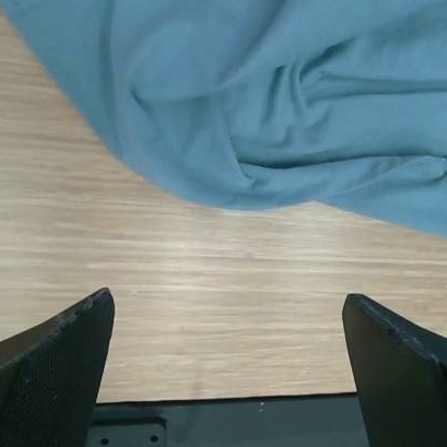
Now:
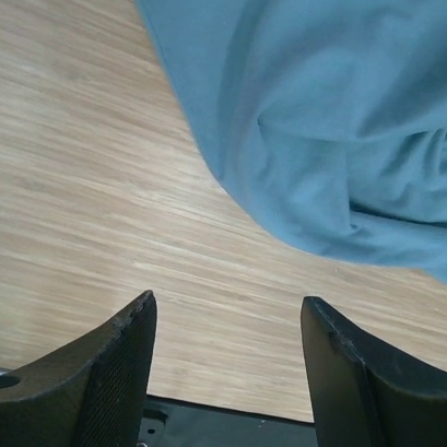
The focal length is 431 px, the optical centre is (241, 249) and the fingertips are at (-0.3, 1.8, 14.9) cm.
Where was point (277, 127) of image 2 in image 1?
[151, 98]
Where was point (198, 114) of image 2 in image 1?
[89, 107]
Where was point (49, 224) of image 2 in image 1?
[5, 247]
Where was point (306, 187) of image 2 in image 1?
[197, 149]
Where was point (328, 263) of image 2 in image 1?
[256, 221]
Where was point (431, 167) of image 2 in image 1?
[299, 105]
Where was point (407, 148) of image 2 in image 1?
[272, 94]
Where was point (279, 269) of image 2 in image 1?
[216, 237]
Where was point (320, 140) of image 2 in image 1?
[191, 100]
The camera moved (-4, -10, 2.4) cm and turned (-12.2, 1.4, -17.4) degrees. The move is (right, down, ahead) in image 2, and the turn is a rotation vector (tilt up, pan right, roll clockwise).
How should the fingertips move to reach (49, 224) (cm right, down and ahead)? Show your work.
Same point in image 1: (5, 247)
Lens distortion: small
Without the rotation = (5, 247) rotated by (12.2, -1.4, 17.4) degrees = (7, 77)
Disparity in y = 77 - 224 = -147 px
Pixels from centre = 77 - 249 = -172 px
Depth = (focal length * move down - pixels from centre * move ahead) / disparity = (431 * (-10) - (-172) * 2.4) / (-147) = (-4310 - (-412.8)) / (-147) = -3897.2 / (-147) = 26.5 cm
Right of the camera = (x - centre x) * depth / focal length = (49 - 241) * 26.5 / 431 = -11.8 cm
Down from the camera = (y - centre y) * depth / focal length = (224 - 249) * 26.5 / 431 = -1.5 cm
From the fingertips = (right, down, depth) - fingertips = (-11.8, -1.5, 26.5) - (-0.3, 1.8, 14.9) = (-11.5, -3.3, 11.6) cm
Would the fingertips close on that exact spot? no
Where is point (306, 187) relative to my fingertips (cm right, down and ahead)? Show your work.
Same point in image 1: (197, 149)
Lens distortion: small
Without the rotation = (197, 149) rotated by (12.2, -1.4, 17.4) degrees = (232, 35)
Disparity in y = 35 - 187 = -152 px
Pixels from centre = 35 - 249 = -214 px
Depth = (focal length * move down - pixels from centre * move ahead) / disparity = (431 * (-10) - (-214) * 2.4) / (-152) = (-4310 - (-513.6)) / (-152) = -3796.4 / (-152) = 25.0 cm
Right of the camera = (x - centre x) * depth / focal length = (306 - 241) * 25.0 / 431 = 3.8 cm
Down from the camera = (y - centre y) * depth / focal length = (187 - 249) * 25.0 / 431 = -3.6 cm
From the fingertips = (right, down, depth) - fingertips = (3.8, -3.6, 25.0) - (-0.3, 1.8, 14.9) = (4.1, -5.4, 10.1) cm
Would the fingertips close on that exact spot? no
